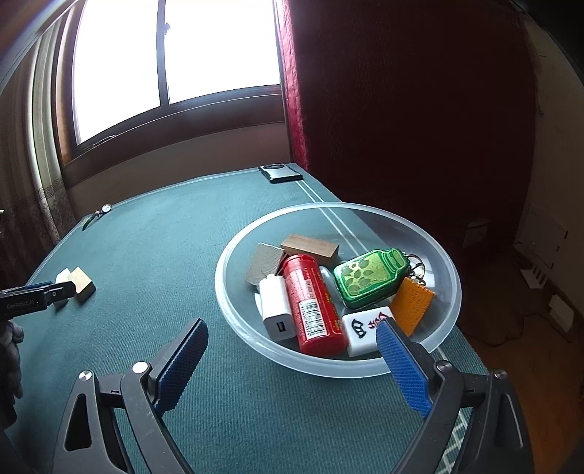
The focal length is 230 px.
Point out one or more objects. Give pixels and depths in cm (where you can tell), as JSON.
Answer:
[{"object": "mahjong tile", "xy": [365, 328], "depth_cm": 14.8}, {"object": "clear bowl", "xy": [431, 241]}, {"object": "white charger", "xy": [276, 306], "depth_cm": 15.9}, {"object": "green bottle-shaped keychain", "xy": [369, 277], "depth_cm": 17.8}, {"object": "brown block", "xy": [310, 248], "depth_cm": 24.3}, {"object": "dark phone", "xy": [280, 172], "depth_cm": 52.8}]

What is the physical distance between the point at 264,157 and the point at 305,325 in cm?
72.5

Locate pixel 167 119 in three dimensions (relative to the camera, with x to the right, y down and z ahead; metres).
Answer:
(-0.449, -0.493, 0.601)

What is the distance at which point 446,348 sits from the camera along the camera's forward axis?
14.6 cm

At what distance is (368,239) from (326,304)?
0.488ft

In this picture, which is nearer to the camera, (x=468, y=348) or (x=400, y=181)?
(x=468, y=348)

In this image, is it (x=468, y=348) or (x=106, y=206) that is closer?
(x=468, y=348)

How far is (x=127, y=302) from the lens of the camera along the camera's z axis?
20.6 cm

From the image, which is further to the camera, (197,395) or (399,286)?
(399,286)

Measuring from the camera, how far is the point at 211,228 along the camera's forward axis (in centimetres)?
32.6

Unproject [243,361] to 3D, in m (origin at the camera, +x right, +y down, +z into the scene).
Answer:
(-0.038, 0.080, 0.156)

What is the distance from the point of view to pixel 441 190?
0.681m

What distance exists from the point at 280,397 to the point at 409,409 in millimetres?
91

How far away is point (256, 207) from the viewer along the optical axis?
381 millimetres

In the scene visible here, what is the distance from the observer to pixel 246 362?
0.156m

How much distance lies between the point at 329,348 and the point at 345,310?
48 mm

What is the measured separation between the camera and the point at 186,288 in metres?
0.223

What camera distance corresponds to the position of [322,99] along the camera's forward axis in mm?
466
